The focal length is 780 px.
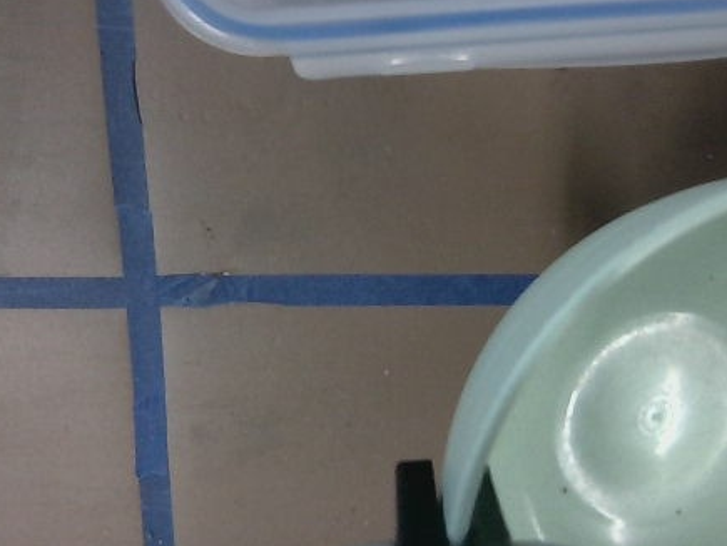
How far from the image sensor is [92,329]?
240 mm

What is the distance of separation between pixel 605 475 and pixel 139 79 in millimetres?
163

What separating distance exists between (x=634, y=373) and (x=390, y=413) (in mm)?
84

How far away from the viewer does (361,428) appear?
24.9 centimetres

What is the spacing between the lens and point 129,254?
0.233m

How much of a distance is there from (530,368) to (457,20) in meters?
0.064

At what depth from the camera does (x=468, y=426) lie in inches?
5.67

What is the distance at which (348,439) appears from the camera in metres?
0.251

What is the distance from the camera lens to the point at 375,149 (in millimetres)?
222

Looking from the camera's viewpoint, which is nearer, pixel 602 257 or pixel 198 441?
pixel 602 257

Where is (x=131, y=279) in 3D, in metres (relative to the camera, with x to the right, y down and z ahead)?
(-0.069, 0.002, 0.235)

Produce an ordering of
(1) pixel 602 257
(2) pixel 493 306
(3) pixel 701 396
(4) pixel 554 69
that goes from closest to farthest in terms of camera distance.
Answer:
(1) pixel 602 257 → (3) pixel 701 396 → (4) pixel 554 69 → (2) pixel 493 306

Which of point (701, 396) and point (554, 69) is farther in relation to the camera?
point (554, 69)

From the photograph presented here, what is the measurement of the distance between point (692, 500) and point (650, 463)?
0.044 ft

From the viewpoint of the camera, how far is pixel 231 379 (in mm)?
245

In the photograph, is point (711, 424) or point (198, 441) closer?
point (711, 424)

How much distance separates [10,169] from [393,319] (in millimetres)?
120

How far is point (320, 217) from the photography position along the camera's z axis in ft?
0.750

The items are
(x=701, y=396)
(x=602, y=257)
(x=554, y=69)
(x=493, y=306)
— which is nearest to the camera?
(x=602, y=257)

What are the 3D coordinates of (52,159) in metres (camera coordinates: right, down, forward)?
(-0.089, -0.033, 0.224)

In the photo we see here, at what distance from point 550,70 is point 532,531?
122 mm

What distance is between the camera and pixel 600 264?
0.142 meters

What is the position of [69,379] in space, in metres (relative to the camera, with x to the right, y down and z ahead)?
(-0.091, 0.033, 0.245)
